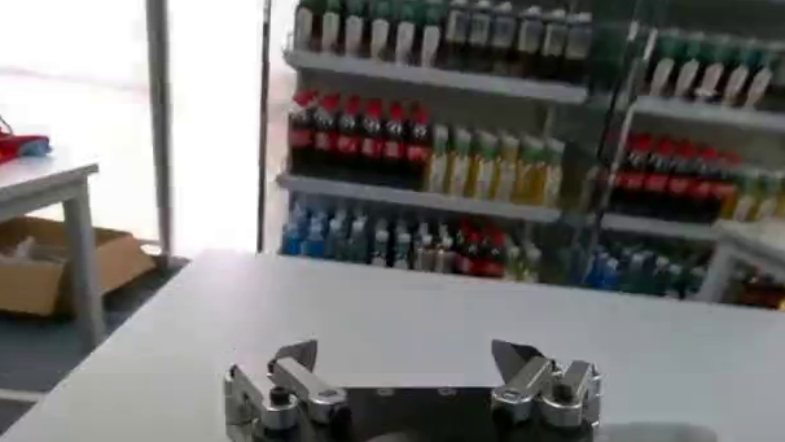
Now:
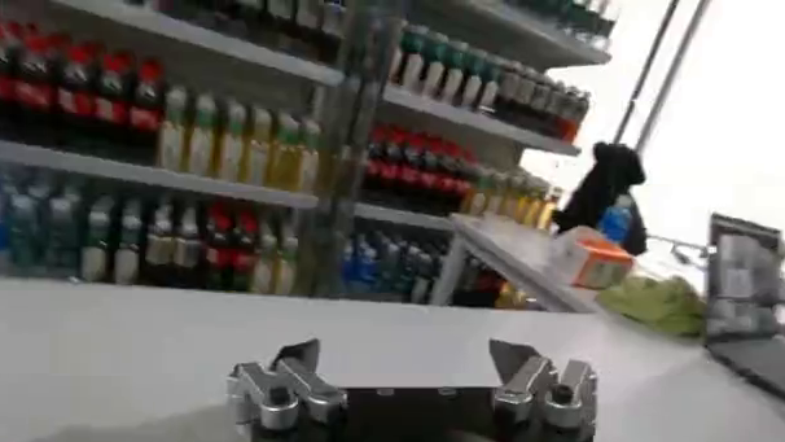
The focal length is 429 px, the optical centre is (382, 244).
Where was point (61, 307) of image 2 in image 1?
[464, 290]
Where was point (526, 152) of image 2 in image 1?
out of view
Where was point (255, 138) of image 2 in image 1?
[504, 160]
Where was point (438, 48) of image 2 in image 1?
[691, 47]
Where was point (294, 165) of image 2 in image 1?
[539, 181]
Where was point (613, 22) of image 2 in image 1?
out of view
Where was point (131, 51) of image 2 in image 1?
[396, 100]
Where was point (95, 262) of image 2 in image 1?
hidden
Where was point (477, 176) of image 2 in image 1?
[741, 178]
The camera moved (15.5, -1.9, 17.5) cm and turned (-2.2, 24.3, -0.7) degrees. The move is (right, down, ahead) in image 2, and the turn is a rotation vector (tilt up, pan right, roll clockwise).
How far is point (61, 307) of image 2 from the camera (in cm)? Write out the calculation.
Same point in image 1: (464, 290)
Lens distortion: small
Without the rotation = (464, 290) rotated by (2.2, -24.3, 0.7) degrees = (279, 273)
Shift in x = 279 − 61 = 218 px
Pixels from centre = 279 − 382 = -103 px
Depth = (focal length × move right − pixels from centre × move ahead) ÷ shift = (429 × 15.5 − (-103) × 17.5) ÷ 218 = (6649.5 − (-1802.5)) ÷ 218 = 8452 ÷ 218 = 38.8 cm
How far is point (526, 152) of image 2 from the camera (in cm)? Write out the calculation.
Same point in image 1: out of view, so can't triangulate
Depth by eye ≈ 191.5 cm
